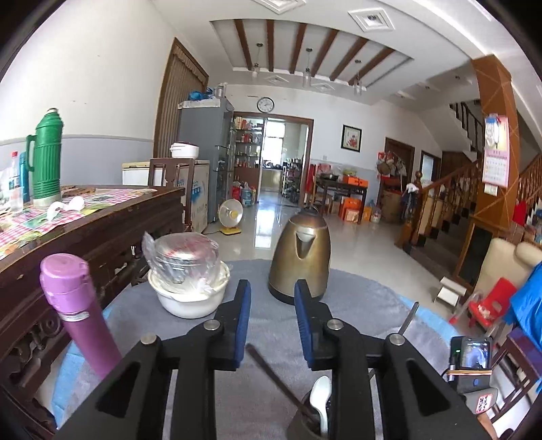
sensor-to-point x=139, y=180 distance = 1.4 metres
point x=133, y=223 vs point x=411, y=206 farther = point x=411, y=206
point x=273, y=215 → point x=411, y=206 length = 2.3 metres
